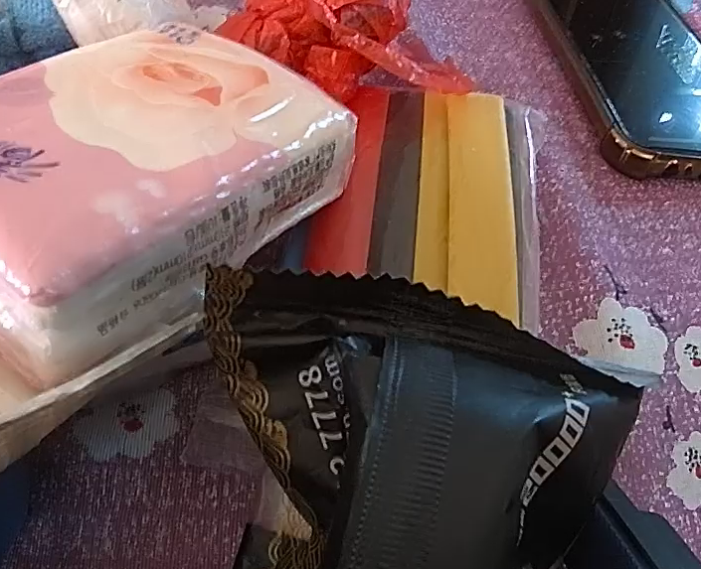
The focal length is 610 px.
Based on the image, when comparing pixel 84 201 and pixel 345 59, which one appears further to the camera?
pixel 345 59

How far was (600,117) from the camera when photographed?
175mm

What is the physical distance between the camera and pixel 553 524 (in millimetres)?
86

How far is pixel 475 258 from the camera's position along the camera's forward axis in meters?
0.119

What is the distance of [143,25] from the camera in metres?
0.123

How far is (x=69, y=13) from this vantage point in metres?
0.119

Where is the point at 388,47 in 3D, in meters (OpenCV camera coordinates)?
(0.010, -0.057, 0.140)

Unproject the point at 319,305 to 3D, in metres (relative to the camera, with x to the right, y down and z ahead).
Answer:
(-0.005, 0.003, 0.092)

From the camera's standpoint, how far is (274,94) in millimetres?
108

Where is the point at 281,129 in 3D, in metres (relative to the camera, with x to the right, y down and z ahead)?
(-0.012, -0.027, 0.104)

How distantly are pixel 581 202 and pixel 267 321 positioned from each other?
0.352 ft

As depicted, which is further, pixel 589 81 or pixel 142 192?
pixel 589 81

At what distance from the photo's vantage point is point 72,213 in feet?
0.275

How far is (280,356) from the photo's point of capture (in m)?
0.090

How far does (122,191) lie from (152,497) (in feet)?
0.191

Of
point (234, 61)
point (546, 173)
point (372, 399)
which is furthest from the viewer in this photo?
point (546, 173)

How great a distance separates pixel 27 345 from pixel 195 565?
5.2 centimetres

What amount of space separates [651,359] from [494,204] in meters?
0.056

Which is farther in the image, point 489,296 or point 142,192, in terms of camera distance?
point 489,296

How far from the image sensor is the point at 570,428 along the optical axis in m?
0.083

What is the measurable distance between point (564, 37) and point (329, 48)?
10.7 centimetres

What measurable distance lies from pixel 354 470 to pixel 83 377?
41 millimetres

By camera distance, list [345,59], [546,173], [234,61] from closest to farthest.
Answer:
[234,61], [345,59], [546,173]
